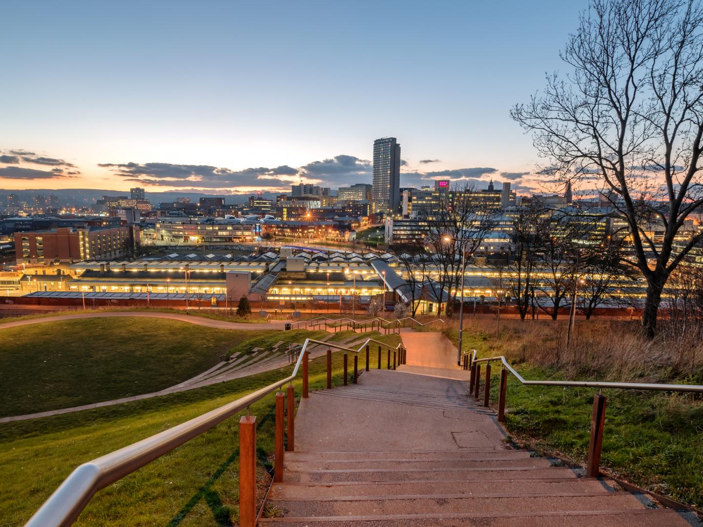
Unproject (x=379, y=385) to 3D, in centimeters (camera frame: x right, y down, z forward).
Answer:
(62, 287, 953)

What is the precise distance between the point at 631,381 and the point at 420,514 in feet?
18.3

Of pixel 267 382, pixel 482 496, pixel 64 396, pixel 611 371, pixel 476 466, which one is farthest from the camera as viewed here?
pixel 64 396

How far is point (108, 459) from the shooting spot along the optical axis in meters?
1.37

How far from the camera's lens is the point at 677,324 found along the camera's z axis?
32.9 feet

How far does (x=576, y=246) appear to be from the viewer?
15378mm

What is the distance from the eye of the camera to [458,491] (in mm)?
3834

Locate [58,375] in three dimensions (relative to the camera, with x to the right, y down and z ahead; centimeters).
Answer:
(-1348, 515, 1796)

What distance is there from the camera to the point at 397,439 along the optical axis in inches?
230

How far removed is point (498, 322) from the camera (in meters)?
22.5

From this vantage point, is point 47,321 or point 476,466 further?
point 47,321

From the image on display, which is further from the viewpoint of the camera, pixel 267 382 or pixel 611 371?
pixel 267 382

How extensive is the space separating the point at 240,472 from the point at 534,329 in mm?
19580

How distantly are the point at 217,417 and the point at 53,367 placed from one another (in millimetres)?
21826

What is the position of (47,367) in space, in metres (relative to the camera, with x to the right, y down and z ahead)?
(-14.77, 5.05, 18.90)

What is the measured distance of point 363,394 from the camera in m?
8.18

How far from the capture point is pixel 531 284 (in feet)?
90.1

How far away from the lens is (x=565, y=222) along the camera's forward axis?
45.2 ft

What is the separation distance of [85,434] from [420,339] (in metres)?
14.6

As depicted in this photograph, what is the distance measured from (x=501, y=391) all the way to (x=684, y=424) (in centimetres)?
231

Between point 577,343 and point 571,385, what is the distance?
7037 mm

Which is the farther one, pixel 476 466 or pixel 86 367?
pixel 86 367

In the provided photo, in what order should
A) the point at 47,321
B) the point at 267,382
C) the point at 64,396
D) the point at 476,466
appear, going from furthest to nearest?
the point at 47,321
the point at 64,396
the point at 267,382
the point at 476,466
